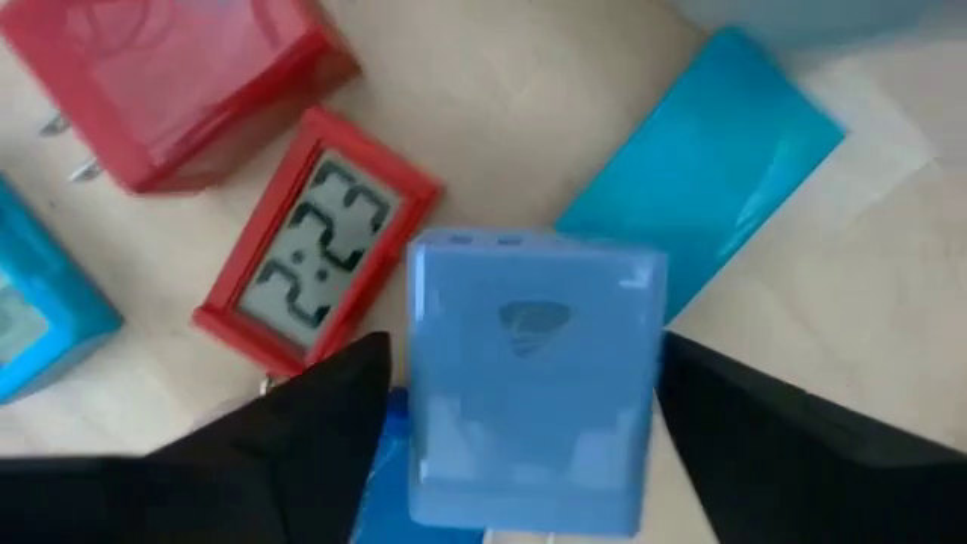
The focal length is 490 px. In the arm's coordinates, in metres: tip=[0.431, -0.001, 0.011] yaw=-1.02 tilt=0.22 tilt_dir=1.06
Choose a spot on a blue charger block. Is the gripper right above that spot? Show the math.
Blue charger block: at (532, 377)
Where the gripper would land: (529, 351)
Gap right in the image ≈ 0.001 m
Gap up in the image ≈ 0.004 m
Image right, in the arm's axes = (cos(yaw), sin(yaw)) = (cos(-1.02), sin(-1.02)) = (0.523, -0.852)
Image up, in the arm's axes = (-sin(yaw), cos(yaw)) = (0.852, 0.523)
Move = gap right × image right + gap up × image up = 0.001 × (0.523, -0.852) + 0.004 × (0.852, 0.523) = (0.004, 0.001) m
Goal = tip + move = (0.431, -0.001) + (0.004, 0.001) = (0.435, 0.000) m
Length of the move = √(0.004² + 0.001²) = 0.004 m
Lined up (within 0.02 m)? 0.004 < 0.02, so yes
